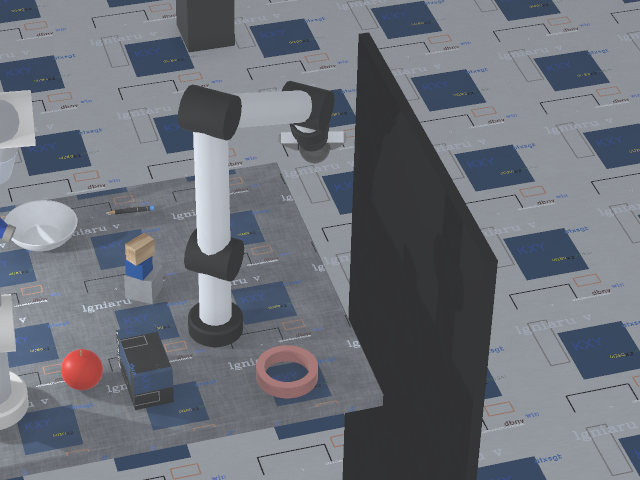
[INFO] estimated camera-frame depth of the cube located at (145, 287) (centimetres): 341
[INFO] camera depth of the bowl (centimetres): 359
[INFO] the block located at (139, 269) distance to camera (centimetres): 339
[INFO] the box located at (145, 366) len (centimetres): 14
